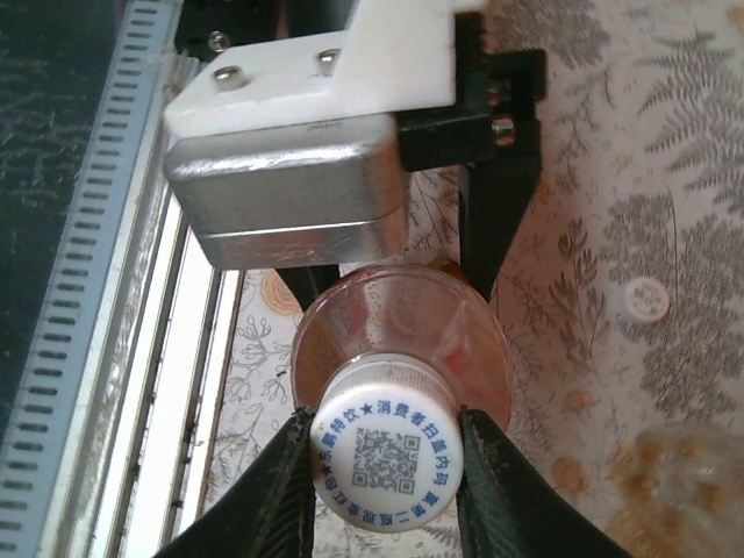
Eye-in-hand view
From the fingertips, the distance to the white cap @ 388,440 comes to 8 mm.
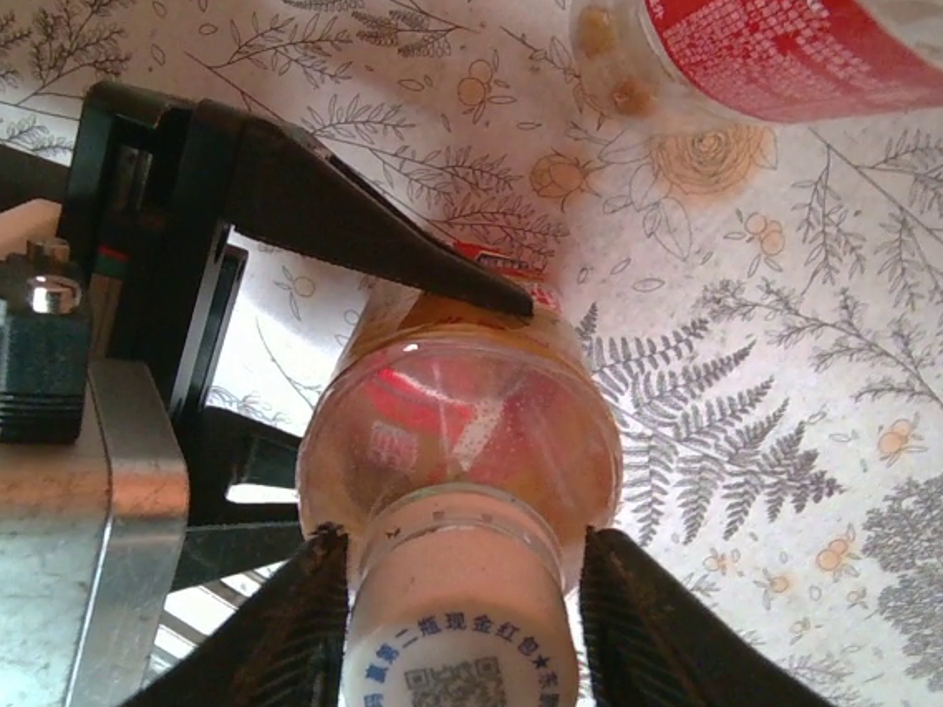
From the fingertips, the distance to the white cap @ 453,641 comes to 18 mm.
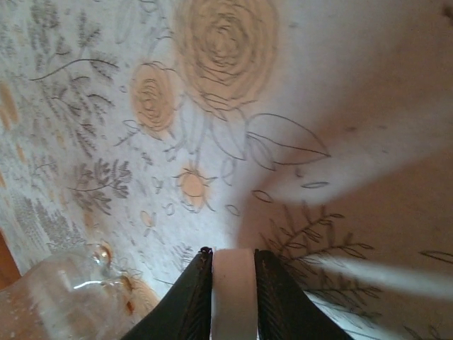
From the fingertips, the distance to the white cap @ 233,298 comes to 18 mm.
